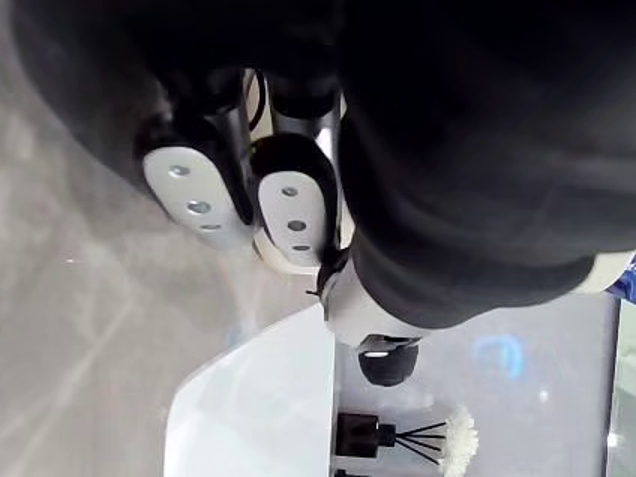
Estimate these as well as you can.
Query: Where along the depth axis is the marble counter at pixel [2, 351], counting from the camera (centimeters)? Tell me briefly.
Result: Roughly 5.6 cm from the viewpoint.
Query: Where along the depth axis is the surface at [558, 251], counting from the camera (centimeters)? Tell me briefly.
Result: Roughly 6.7 cm from the viewpoint.
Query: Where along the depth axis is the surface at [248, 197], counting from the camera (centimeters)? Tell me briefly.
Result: Roughly 11.5 cm from the viewpoint.
